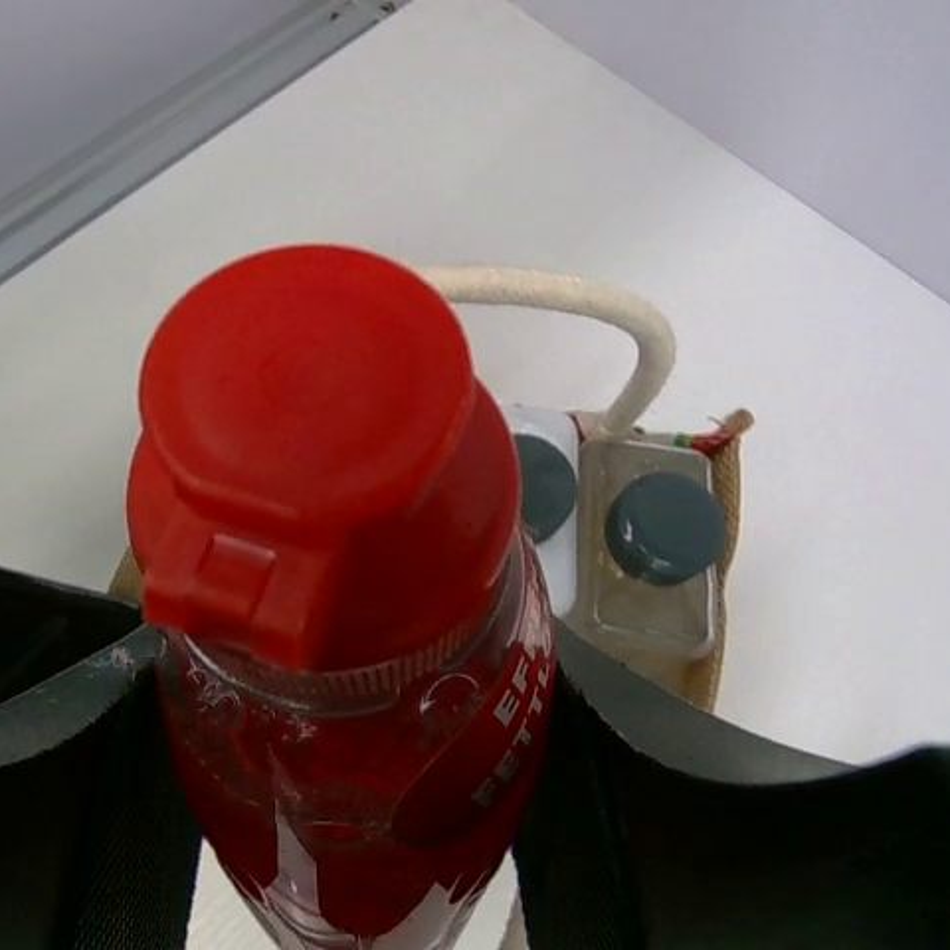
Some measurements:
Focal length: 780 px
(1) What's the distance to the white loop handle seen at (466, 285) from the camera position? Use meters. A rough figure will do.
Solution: 0.19 meters
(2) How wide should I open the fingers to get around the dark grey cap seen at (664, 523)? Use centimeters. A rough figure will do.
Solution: 4 centimeters
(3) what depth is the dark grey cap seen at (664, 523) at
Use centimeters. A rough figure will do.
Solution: 24 centimeters
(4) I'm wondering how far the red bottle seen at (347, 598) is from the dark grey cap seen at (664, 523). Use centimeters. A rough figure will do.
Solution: 20 centimeters
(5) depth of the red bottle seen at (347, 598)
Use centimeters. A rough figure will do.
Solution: 7 centimeters
